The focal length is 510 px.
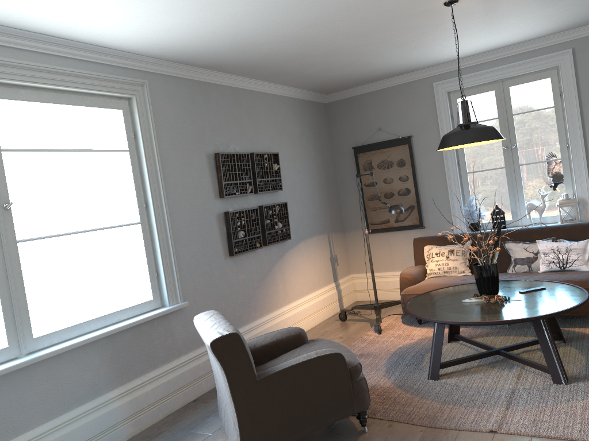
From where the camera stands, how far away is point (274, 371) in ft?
9.42

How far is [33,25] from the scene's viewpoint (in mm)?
3087

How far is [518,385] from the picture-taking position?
339 centimetres

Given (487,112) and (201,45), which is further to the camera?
(487,112)

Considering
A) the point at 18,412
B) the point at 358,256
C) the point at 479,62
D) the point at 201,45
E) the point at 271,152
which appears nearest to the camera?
the point at 18,412

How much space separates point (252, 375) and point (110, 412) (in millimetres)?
1236

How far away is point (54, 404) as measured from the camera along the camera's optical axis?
3.12 m

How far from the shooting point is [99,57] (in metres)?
3.66

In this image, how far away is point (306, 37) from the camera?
4.11 metres

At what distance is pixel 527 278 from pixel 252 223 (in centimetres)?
258

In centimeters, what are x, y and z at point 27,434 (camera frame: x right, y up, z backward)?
(-155, -126, -296)

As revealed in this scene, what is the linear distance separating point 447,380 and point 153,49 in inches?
128

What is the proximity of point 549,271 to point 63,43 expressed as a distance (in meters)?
4.44

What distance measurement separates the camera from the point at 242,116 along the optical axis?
5116 millimetres

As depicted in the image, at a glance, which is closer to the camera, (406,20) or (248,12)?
(248,12)

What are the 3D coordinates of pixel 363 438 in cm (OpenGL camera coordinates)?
(41, -131, -301)

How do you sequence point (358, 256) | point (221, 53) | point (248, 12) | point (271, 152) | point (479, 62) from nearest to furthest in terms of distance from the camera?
point (248, 12) < point (221, 53) < point (271, 152) < point (479, 62) < point (358, 256)

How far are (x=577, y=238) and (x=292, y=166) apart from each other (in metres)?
2.99

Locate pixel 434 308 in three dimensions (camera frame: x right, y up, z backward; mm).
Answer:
(1058, -688, -3854)

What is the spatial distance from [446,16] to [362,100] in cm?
236

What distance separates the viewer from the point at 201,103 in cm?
460

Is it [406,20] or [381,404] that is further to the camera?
[406,20]

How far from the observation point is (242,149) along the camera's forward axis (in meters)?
5.05
